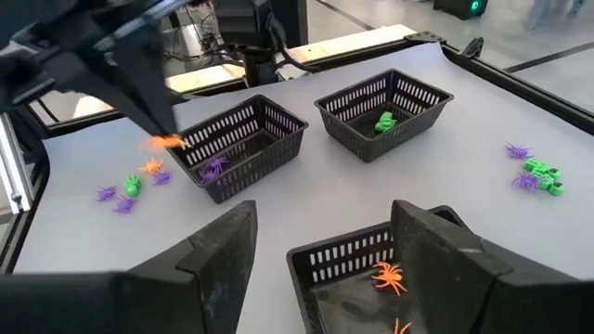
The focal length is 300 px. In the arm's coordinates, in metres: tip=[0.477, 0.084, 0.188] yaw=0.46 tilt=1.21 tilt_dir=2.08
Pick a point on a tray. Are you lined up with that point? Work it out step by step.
Tray: pixel (319, 255)
Going straight down, the gripper lands: below the image
Gap right in the image ≈ -0.007 m
Gap up in the image ≈ 0.075 m
Image right, in the arm's axes = (cos(yaw), sin(yaw)) = (cos(0.46), sin(0.46)) = (0.896, 0.444)
Image up, in the arm's axes = (-sin(yaw), cos(yaw)) = (-0.444, 0.896)
Move = gap right × image right + gap up × image up = -0.007 × (0.896, 0.444) + 0.075 × (-0.444, 0.896) = (-0.040, 0.064) m
New position = tip + move = (0.477, 0.084) + (-0.040, 0.064) = (0.437, 0.148) m
Length of the move = √((-0.040)² + 0.064²) = 0.075 m
Lined up (within 0.02 m)? 0.075 ≥ 0.02, so no
